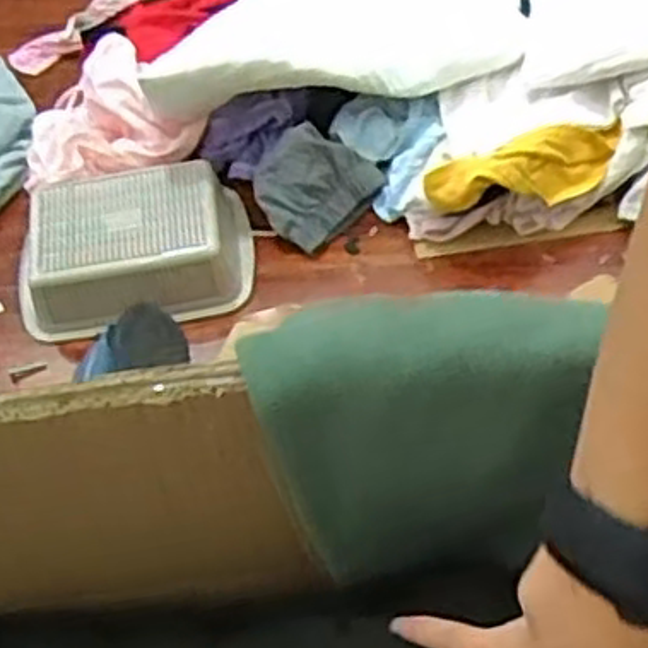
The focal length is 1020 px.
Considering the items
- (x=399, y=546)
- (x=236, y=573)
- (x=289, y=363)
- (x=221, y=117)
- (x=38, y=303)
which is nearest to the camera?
(x=289, y=363)

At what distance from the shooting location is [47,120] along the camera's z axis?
1322 millimetres

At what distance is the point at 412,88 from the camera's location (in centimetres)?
121.9

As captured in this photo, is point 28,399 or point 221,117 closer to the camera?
point 28,399

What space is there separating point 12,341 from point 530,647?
930mm

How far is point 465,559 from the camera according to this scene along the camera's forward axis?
546 millimetres

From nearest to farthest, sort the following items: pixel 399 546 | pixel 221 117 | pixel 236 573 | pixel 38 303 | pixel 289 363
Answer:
pixel 289 363 → pixel 399 546 → pixel 236 573 → pixel 38 303 → pixel 221 117

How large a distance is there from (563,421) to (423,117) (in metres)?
0.878

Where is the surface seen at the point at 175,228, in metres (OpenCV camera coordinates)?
(-0.165, -0.105, 1.144)

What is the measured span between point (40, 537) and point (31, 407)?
126 millimetres

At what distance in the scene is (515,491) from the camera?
468mm

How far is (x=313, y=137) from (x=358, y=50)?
110 mm

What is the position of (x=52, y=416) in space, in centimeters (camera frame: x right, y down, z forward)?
(-11.4, 3.9, 42.7)

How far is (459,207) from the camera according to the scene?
3.720ft

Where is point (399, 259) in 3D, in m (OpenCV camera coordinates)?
(0.087, -0.074, 1.185)

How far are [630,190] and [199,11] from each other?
0.635 m

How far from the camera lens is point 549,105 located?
45.85 inches

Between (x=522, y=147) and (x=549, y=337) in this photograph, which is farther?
(x=522, y=147)

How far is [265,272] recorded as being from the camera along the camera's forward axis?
1166 mm

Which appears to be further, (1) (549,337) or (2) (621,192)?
(2) (621,192)

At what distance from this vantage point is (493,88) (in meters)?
1.241

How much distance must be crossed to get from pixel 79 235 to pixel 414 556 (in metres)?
0.728

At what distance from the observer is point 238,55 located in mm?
1138
